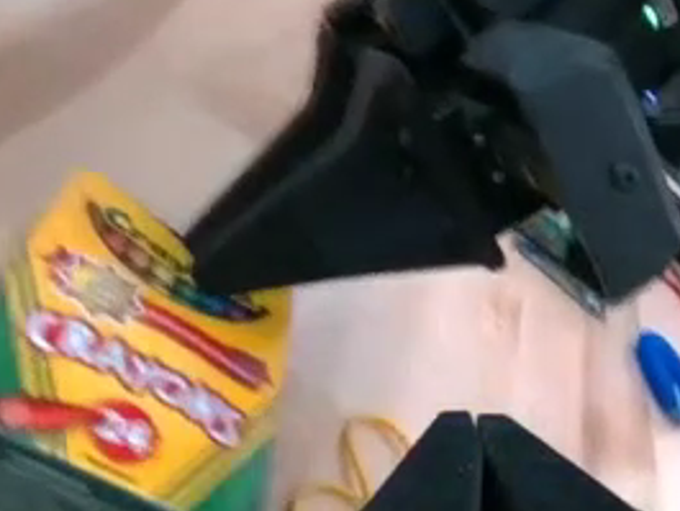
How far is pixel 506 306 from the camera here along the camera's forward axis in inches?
15.64

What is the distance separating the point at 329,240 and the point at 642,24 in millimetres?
98

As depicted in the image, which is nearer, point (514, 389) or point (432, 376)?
point (432, 376)

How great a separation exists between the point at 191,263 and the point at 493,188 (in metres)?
0.09

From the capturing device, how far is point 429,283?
1.198 feet

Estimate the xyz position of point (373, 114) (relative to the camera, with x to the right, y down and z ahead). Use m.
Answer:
(0.008, -0.034, 0.203)

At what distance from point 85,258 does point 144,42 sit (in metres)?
0.17

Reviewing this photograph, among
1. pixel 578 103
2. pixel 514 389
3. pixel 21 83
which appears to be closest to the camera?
pixel 578 103

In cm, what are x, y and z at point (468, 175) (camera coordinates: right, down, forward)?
(3.1, -1.9, 20.0)

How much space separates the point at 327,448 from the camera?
0.26m

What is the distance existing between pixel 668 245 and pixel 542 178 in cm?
2.9

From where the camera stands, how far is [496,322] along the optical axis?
0.38 m

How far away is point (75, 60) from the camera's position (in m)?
0.32

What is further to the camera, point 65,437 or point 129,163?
point 129,163

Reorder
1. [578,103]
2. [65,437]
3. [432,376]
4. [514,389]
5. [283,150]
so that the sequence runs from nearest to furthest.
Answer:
[578,103] → [65,437] → [283,150] → [432,376] → [514,389]

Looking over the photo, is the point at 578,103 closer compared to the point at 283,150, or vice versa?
the point at 578,103

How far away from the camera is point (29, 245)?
0.20 metres

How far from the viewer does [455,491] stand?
7.9cm

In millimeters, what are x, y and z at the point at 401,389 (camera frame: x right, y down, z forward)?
(23, 49, 301)

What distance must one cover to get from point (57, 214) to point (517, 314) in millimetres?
241

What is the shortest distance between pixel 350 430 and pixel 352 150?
0.10 m

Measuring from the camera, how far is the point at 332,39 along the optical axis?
10.04 inches

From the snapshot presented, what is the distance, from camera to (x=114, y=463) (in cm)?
17.6
